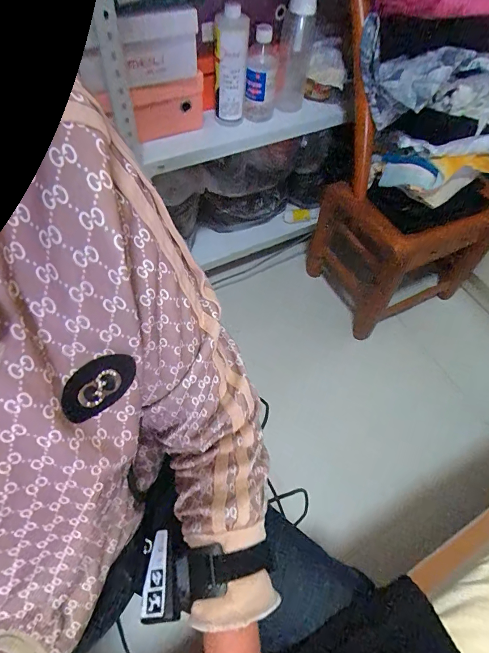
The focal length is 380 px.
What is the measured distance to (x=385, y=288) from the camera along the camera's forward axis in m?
1.027

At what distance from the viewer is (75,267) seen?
155 millimetres

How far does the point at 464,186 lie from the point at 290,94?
1.473ft

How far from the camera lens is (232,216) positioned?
1065mm

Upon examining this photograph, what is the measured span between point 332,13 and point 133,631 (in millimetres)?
1248

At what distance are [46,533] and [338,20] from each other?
92.3 cm

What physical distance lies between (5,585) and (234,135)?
0.857 m

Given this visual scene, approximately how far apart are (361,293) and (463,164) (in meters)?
0.400

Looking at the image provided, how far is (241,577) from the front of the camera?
0.295m

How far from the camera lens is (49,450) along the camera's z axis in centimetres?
17.1

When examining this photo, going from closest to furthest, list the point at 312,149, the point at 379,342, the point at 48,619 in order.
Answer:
1. the point at 48,619
2. the point at 312,149
3. the point at 379,342

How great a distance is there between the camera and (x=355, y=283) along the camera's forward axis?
1.086m

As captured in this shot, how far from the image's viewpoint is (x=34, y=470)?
0.174m

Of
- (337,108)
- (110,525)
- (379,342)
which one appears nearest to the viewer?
(110,525)

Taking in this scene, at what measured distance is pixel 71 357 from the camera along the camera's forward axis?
0.176 metres

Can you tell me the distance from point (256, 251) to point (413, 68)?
77.5 centimetres

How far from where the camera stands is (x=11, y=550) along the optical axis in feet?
0.632

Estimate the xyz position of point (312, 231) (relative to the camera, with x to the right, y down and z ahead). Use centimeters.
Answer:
(20.2, -27.9, 111.5)

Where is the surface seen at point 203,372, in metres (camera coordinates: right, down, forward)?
(-0.029, 0.033, 0.266)

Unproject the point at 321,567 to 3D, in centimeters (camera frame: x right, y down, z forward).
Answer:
(8.5, 26.7, 41.9)

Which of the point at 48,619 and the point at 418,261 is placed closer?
the point at 48,619

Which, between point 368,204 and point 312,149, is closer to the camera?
point 368,204

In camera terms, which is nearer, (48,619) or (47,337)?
(47,337)
